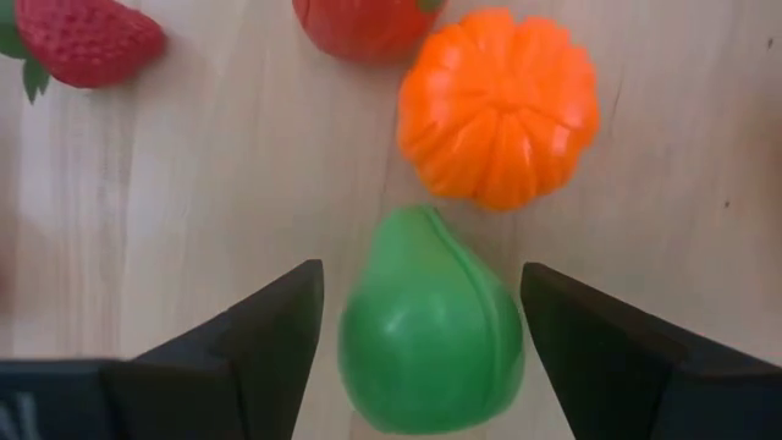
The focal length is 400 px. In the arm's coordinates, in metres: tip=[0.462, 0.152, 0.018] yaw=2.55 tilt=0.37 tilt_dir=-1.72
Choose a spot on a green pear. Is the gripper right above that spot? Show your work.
Green pear: at (428, 323)
Spot straight below the gripper: (429, 287)
Offset right in the image ≈ 0.002 m
Offset up in the image ≈ -0.005 m
Image right, in the arm's axes = (cos(yaw), sin(yaw)) = (cos(2.55), sin(2.55)) = (-0.830, 0.558)
Image up, in the arm's axes = (-sin(yaw), cos(yaw)) = (-0.558, -0.830)
Move = offset right × image right + offset up × image up = 0.002 × (-0.830, 0.558) + (-0.005) × (-0.558, -0.830) = (0.001, 0.005) m
New position = tip + move = (0.462, 0.152) + (0.001, 0.005) = (0.463, 0.157) m
Distance to move = √(0.001² + 0.005²) = 0.005 m
Lined up (within 0.02 m)? 0.005 < 0.02, so yes
